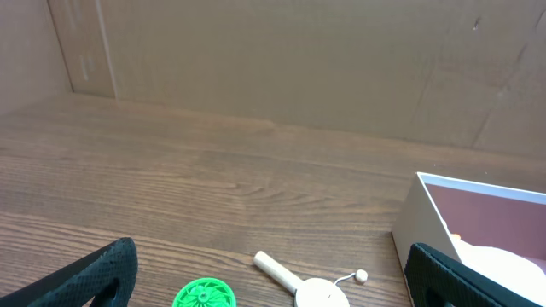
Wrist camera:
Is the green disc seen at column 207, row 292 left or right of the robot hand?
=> left
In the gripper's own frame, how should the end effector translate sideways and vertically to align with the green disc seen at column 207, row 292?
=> left by 0.055 m and down by 0.136 m
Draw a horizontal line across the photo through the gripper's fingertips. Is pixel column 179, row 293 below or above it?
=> below
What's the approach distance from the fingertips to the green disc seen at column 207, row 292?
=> about 0.087 m
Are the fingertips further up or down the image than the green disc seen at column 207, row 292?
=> up
